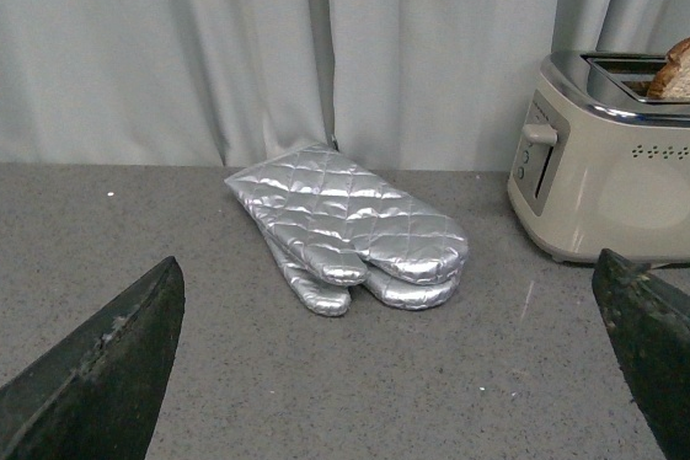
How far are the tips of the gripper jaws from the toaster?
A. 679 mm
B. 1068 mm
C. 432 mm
C
